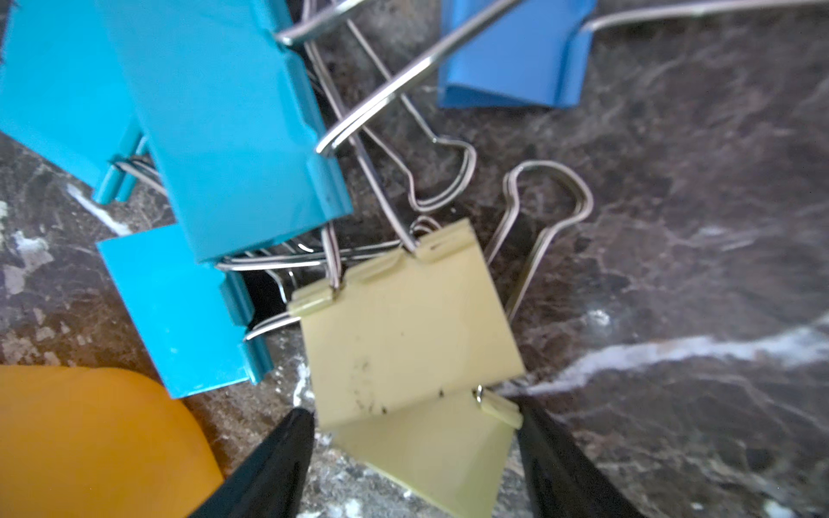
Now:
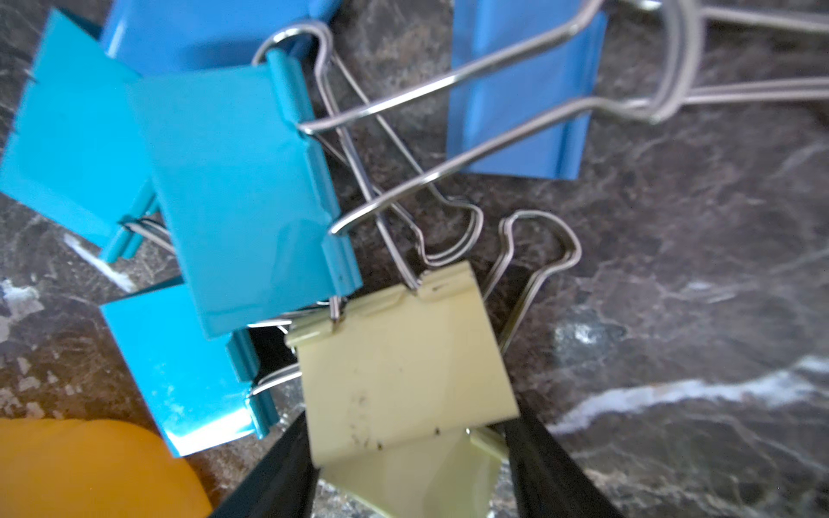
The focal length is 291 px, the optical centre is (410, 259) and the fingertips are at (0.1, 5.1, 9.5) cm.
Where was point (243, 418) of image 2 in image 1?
[239, 366]
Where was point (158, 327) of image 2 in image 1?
[159, 267]
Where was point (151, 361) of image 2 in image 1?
[149, 304]
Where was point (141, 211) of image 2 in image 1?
[130, 150]
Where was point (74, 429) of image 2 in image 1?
[86, 372]
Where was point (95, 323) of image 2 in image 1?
[100, 274]
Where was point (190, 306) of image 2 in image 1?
[182, 242]
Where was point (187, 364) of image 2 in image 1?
[185, 306]
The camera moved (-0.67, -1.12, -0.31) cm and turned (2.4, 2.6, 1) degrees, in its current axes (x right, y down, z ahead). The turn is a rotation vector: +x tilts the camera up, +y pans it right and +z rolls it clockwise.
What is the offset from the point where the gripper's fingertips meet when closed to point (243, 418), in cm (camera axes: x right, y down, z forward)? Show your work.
In image 1: (239, 366)
Lens distortion: small, but non-square pixels can throw off triangulation
Depth ~ 9.3 cm
Right of the camera ~ -5.3 cm
Down from the camera ~ 4.7 cm
From the fingertips = (right, down, depth) - fingertips = (-5.3, 4.7, 9.3) - (0.1, 5.1, 9.5) = (-5.4, -0.4, -0.2) cm
Is that point where the fingertips would close? no
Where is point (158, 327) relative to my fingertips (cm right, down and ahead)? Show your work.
In image 1: (159, 267)
Lens distortion: small, but non-square pixels can throw off triangulation
Depth ~ 8.4 cm
Right of the camera ~ -7.3 cm
Down from the camera ~ 1.8 cm
From the fingertips = (right, down, depth) - fingertips = (-7.3, 1.8, 8.4) - (0.1, 5.1, 9.5) = (-7.4, -3.3, -1.1) cm
Is that point where the fingertips would close? no
